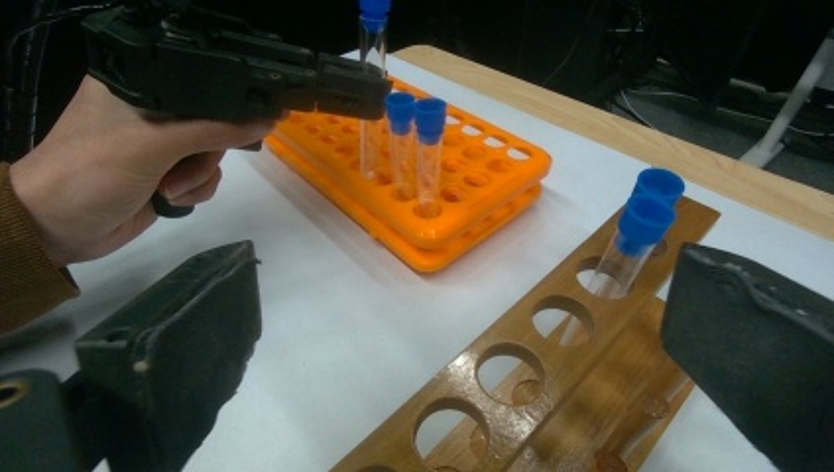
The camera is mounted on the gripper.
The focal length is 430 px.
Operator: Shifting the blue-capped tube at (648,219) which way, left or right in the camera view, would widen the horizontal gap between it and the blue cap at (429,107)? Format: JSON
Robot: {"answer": "right"}
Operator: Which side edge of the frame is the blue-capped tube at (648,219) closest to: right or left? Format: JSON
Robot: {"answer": "right"}
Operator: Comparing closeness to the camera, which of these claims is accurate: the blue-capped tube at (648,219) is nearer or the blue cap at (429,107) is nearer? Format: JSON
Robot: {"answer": "the blue-capped tube is nearer"}
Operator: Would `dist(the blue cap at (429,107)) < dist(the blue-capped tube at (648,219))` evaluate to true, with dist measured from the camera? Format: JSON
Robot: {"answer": "no"}
